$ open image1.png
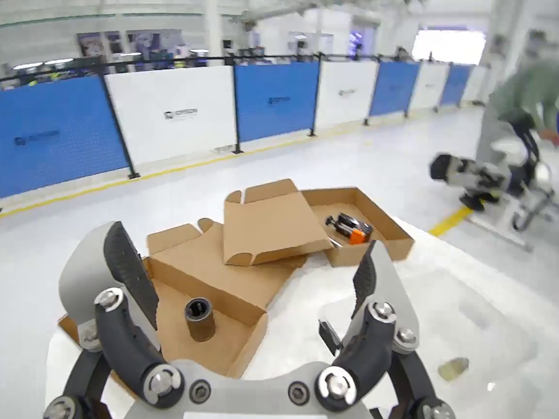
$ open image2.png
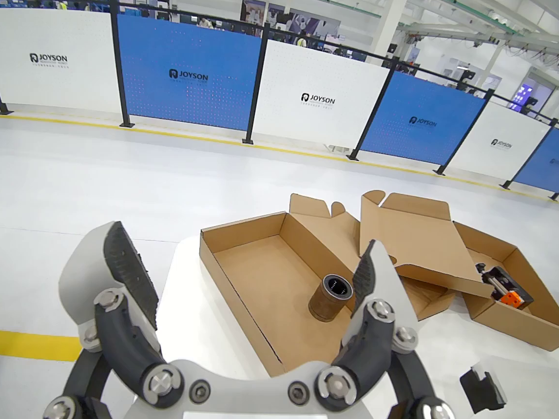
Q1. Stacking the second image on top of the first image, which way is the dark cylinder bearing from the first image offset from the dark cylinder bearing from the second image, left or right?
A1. Left.

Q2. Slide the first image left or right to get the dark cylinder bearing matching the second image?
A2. Right.

